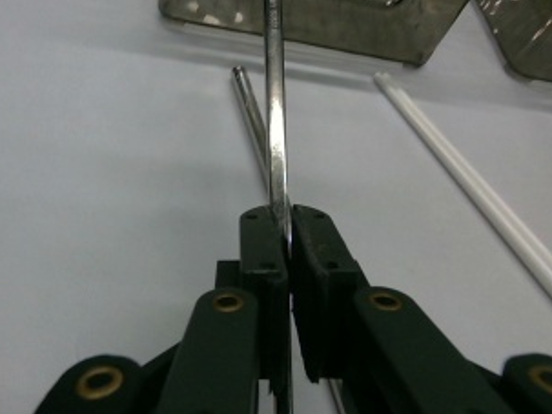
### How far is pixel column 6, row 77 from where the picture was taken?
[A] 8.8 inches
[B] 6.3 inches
[B]

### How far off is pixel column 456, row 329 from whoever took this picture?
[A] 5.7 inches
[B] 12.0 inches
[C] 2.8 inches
[A]

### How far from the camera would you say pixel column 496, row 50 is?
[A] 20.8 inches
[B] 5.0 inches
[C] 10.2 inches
[C]

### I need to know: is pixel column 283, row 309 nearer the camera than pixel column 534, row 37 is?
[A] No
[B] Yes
[B]

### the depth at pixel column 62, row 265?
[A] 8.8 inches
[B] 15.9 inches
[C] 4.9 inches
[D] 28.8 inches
[C]

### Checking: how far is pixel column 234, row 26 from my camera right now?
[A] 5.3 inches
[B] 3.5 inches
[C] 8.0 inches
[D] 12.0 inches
[C]

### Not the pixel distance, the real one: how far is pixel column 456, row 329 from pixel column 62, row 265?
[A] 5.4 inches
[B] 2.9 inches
[A]

